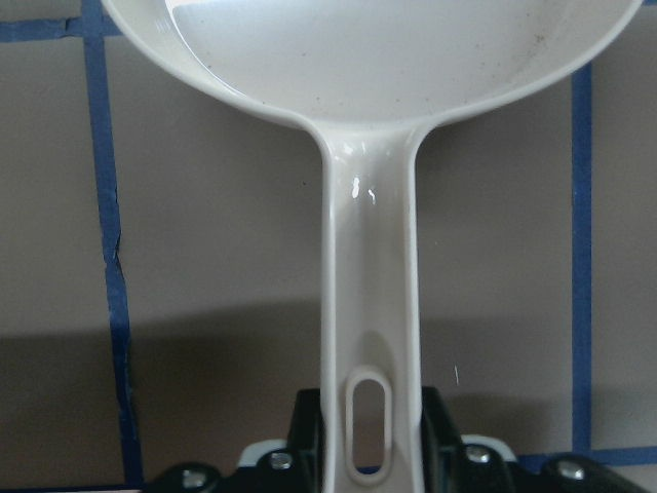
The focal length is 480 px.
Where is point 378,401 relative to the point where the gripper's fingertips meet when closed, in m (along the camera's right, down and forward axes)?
(0.012, 0.019, 0.076)

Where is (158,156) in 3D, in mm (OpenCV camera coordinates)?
(-86, -45, 238)

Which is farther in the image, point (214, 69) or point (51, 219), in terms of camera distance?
point (51, 219)

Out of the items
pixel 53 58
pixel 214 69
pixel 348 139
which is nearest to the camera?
pixel 348 139

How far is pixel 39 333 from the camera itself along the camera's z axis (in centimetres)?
24.5

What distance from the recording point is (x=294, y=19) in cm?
20.2

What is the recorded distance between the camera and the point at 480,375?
0.249 meters

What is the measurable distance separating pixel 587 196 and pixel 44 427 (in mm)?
305

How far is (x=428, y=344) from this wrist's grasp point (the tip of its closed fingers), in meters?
0.095

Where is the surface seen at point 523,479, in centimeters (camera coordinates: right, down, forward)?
(4.1, 5.0, 10.2)

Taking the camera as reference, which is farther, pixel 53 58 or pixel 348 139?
pixel 53 58

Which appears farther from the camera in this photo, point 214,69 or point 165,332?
point 165,332

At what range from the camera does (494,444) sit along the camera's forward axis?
0.371 ft

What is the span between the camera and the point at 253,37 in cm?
20.2

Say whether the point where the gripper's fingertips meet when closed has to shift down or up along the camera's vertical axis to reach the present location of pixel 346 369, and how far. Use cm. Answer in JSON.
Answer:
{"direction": "up", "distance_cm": 1.9}

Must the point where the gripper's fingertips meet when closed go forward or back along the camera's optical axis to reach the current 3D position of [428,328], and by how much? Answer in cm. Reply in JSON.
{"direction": "forward", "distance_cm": 8.6}

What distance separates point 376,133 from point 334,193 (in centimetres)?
2.6

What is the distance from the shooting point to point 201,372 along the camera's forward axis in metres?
0.247

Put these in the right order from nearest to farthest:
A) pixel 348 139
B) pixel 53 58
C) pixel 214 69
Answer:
pixel 348 139 → pixel 214 69 → pixel 53 58

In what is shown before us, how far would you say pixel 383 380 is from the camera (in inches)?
5.83

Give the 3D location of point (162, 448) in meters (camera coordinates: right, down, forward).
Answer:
(-0.088, 0.106, 0.250)

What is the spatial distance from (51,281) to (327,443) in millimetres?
186

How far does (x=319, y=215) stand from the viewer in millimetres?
241

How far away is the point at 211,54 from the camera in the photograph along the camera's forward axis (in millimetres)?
203

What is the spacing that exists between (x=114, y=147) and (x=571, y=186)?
0.230m

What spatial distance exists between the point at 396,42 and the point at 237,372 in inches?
6.90

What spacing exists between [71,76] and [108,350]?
13.9 cm
